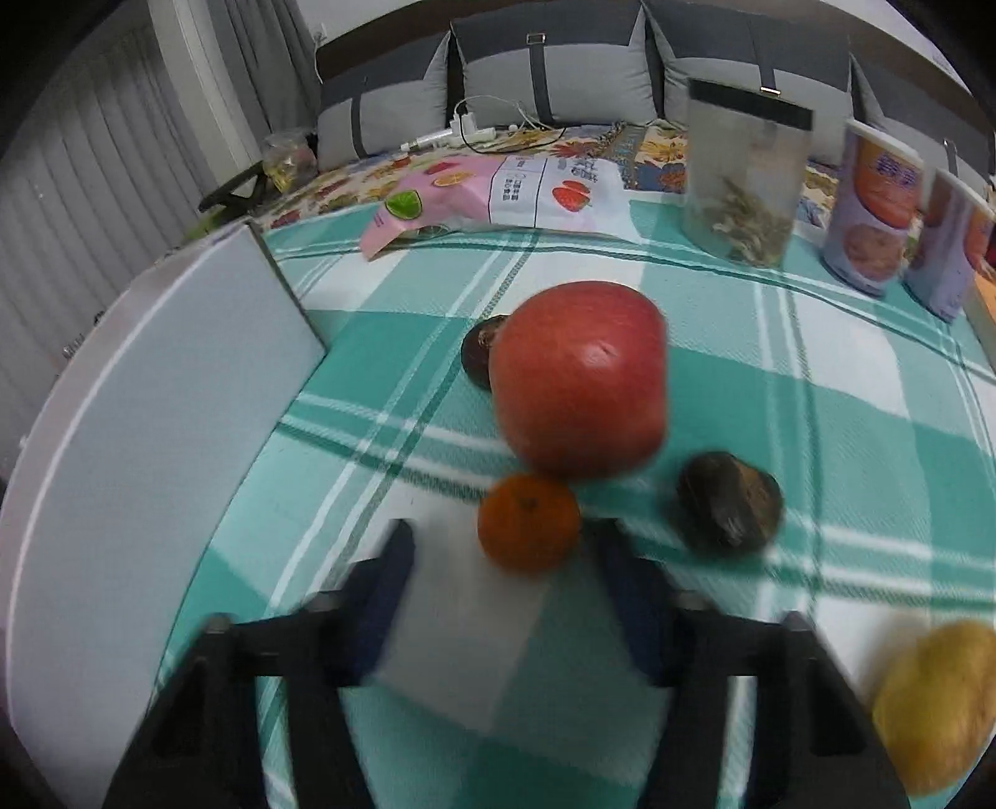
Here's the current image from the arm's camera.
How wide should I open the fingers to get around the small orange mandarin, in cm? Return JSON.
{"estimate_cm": 3.1}
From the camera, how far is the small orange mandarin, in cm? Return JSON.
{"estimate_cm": 10.7}
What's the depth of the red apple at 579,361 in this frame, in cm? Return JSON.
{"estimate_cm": 9.6}
